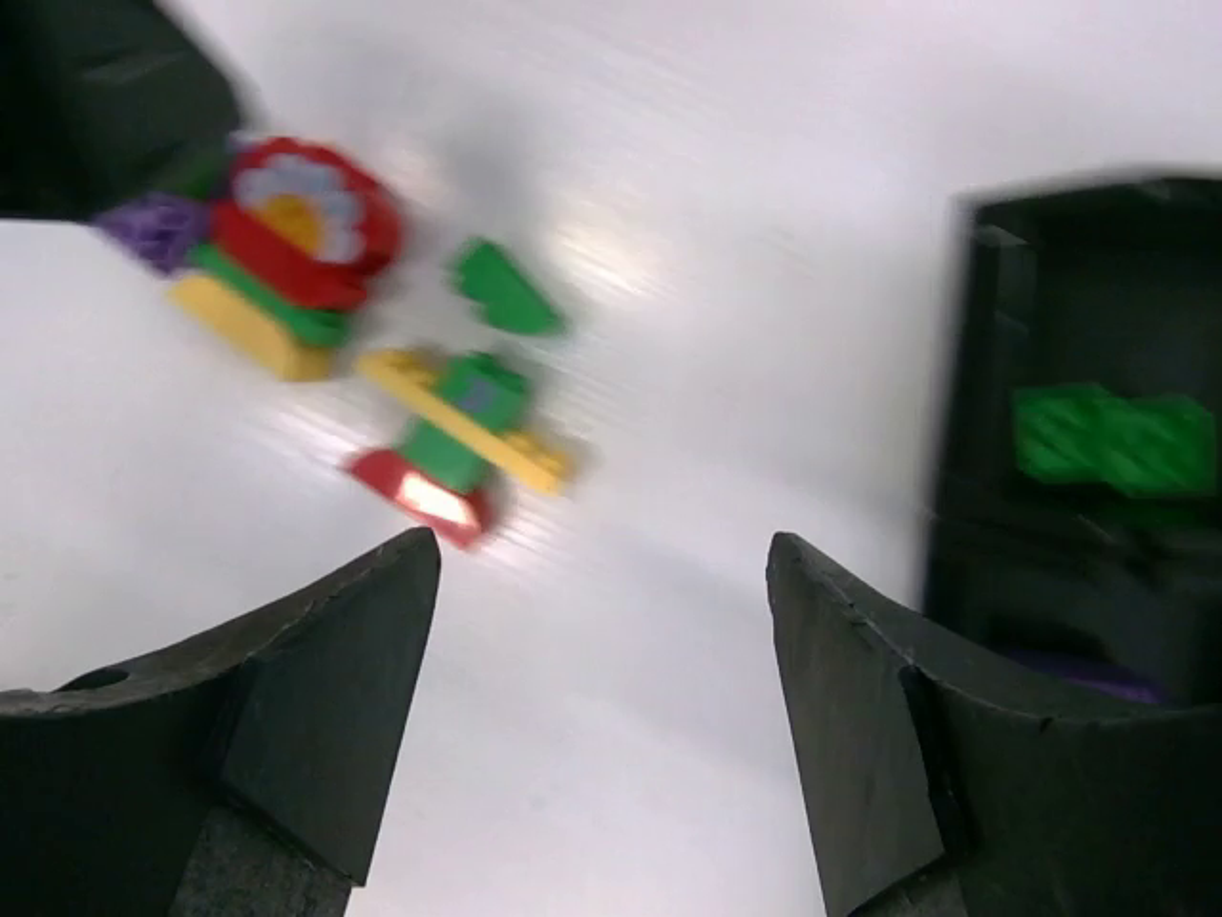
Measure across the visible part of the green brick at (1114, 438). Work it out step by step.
Real size ≈ 3.6 cm
Endpoints: (1108, 487), (1120, 396)
Size in the image = sqrt((1120 - 1108)^2 + (487 - 396)^2) = 92 px
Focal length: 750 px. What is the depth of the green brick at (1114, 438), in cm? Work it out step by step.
Depth = focal length * real size / size in the image = 750 * 3.6 / 92 = 29.3 cm
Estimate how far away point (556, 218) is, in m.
0.323
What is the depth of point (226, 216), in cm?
30.4
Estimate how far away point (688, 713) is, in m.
0.342
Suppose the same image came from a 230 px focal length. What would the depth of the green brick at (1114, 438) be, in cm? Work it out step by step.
Depth = focal length * real size / size in the image = 230 * 3.6 / 92 = 9.0 cm
